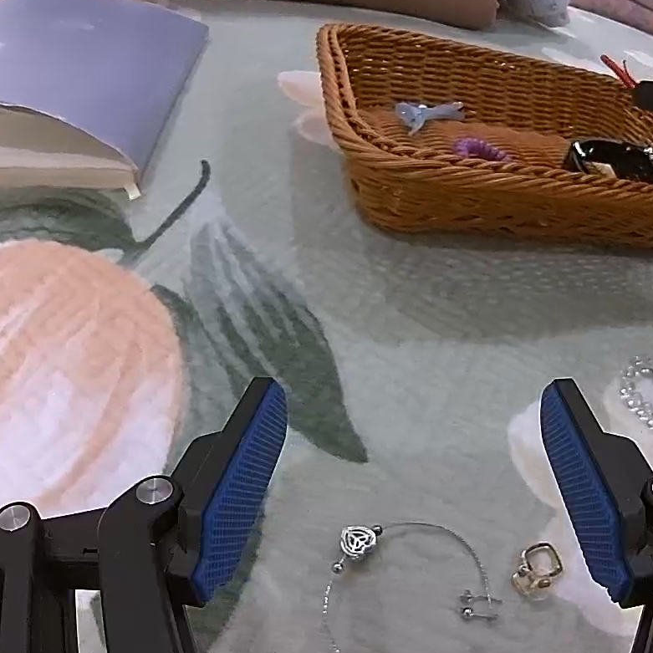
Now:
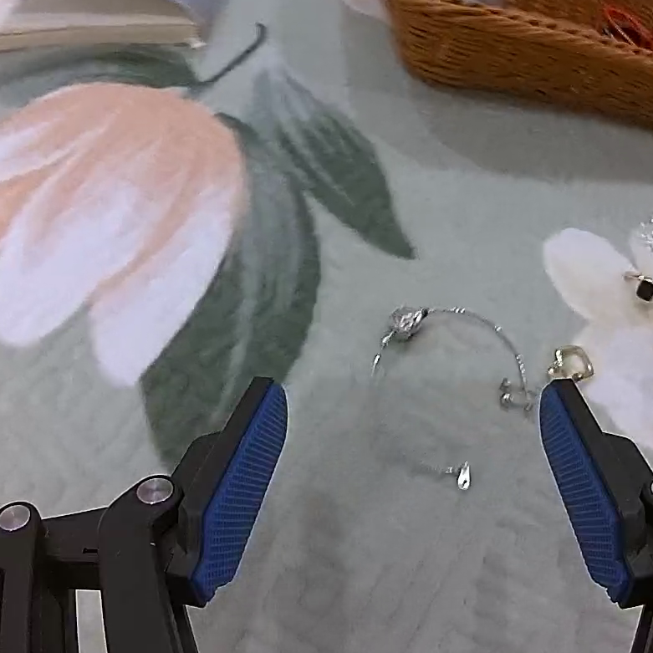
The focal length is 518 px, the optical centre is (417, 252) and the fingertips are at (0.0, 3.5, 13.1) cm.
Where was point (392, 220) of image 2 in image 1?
[343, 417]
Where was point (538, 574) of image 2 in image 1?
out of view
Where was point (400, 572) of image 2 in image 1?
out of view
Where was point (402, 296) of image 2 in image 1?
[354, 511]
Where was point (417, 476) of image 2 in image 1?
out of view
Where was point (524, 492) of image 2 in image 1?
out of view
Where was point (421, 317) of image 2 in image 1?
[374, 536]
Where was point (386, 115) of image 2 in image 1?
[336, 280]
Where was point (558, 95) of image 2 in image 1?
[524, 231]
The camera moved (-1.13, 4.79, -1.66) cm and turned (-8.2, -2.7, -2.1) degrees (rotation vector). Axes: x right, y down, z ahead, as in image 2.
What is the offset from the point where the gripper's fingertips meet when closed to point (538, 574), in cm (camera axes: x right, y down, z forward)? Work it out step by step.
In image 1: out of view, so can't triangulate
Depth by eye ≈ 13.4 cm
Right of the camera ≈ 3.7 cm
Down from the camera ≈ 9.9 cm
Offset = (right, down, depth) - fingertips = (3.7, 9.9, 13.4) - (0.0, 3.5, 13.1) = (3.7, 6.4, 0.3) cm
Between the fingers? no
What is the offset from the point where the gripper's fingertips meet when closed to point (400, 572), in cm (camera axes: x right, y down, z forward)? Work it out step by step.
In image 1: out of view, so can't triangulate
Depth by eye ≈ 12.7 cm
Right of the camera ≈ -0.5 cm
Down from the camera ≈ 9.1 cm
Offset = (right, down, depth) - fingertips = (-0.5, 9.1, 12.7) - (0.0, 3.5, 13.1) = (-0.5, 5.6, -0.4) cm
Between the fingers? no
